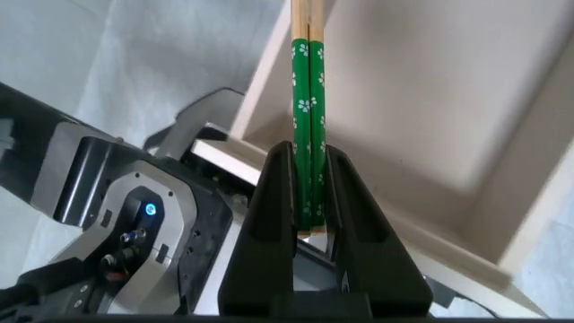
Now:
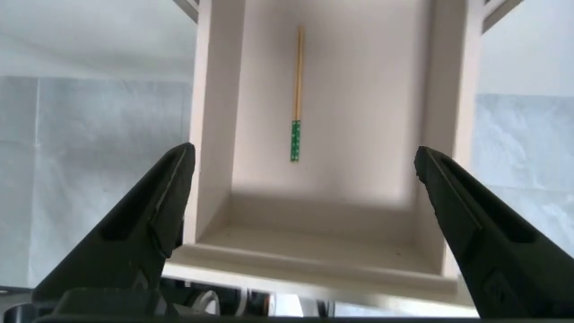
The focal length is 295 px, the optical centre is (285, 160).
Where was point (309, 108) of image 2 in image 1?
[403, 49]
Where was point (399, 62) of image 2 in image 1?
[530, 27]
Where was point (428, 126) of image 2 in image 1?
[534, 108]
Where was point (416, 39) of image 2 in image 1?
[565, 5]
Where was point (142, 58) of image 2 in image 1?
out of view
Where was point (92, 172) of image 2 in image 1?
[150, 65]
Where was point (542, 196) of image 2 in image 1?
out of view
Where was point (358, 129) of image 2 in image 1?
[448, 89]
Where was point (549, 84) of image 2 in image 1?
out of view
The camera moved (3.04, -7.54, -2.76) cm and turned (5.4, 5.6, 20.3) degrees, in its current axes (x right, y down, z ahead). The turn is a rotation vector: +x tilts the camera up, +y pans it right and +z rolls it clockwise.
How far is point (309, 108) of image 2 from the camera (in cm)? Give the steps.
In image 1: (403, 49)
Lens distortion: small
With the camera's turn undone = (403, 49) rotated by (-5.4, -5.6, -20.3) degrees = (330, 55)
Parallax in y = 55 - 108 = -53 px
Pixels from centre = 55 - 160 = -105 px
Depth = (focal length * move down - pixels from centre * move ahead) / parallax = (295 * (-7.54) - (-105) * (-2.76)) / (-53) = (-2224.3 - 289.8) / (-53) = -2514.1 / (-53) = 47.4 cm
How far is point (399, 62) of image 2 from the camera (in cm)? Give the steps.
In image 1: (530, 27)
Lens distortion: small
With the camera's turn undone = (530, 27) rotated by (-5.4, -5.6, -20.3) degrees = (427, 3)
Parallax in y = 3 - 62 = -59 px
Pixels from centre = 3 - 160 = -157 px
Depth = (focal length * move down - pixels from centre * move ahead) / parallax = (295 * (-7.54) - (-157) * (-2.76)) / (-59) = (-2224.3 - 433.32) / (-59) = -2657.62 / (-59) = 45.0 cm
